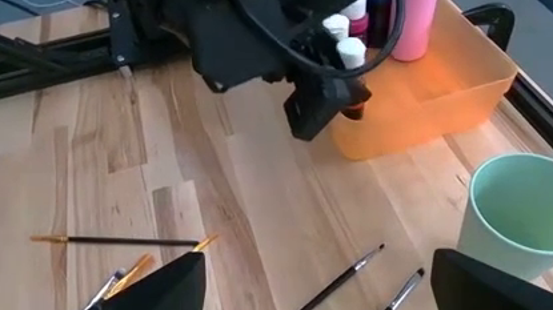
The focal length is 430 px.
**Of the two ends of the x-interval covering the green cup and the scattered brushes, which, right or left, is set by the green cup? Format: JSON**
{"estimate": "right"}

**If the robot clears objects from left to right in the image, which does it pick first, the green cup or the scattered brushes? Format: JSON**
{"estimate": "the scattered brushes"}

